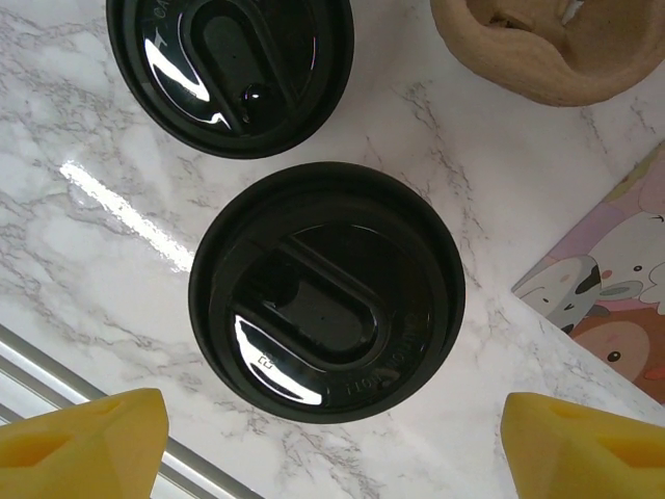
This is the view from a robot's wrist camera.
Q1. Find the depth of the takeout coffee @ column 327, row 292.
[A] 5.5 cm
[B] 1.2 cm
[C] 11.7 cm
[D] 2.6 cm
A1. [C] 11.7 cm

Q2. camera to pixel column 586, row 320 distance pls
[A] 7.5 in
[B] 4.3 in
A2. [A] 7.5 in

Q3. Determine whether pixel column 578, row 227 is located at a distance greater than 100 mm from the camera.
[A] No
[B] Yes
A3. [B] Yes

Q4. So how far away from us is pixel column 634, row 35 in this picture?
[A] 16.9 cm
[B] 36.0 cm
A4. [A] 16.9 cm

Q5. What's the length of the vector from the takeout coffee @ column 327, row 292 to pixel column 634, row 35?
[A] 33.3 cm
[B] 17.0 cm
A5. [B] 17.0 cm

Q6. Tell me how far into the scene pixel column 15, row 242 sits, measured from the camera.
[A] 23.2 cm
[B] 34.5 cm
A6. [A] 23.2 cm

